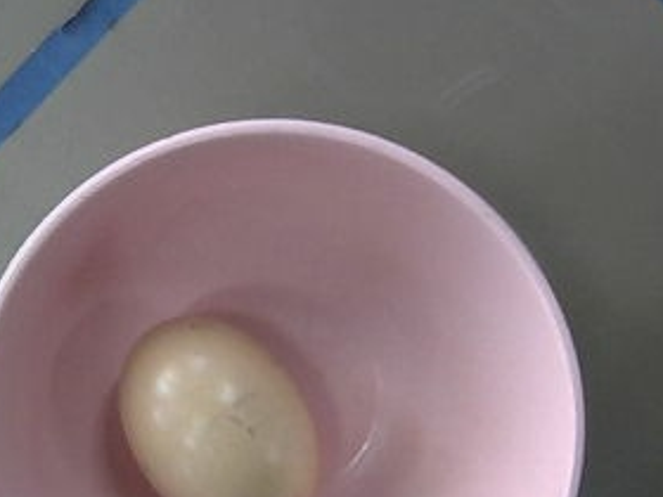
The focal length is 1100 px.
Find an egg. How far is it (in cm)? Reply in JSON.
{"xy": [219, 431], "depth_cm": 26.4}
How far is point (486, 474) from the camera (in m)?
0.26
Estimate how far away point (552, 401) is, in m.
0.24
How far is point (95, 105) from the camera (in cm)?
28.6
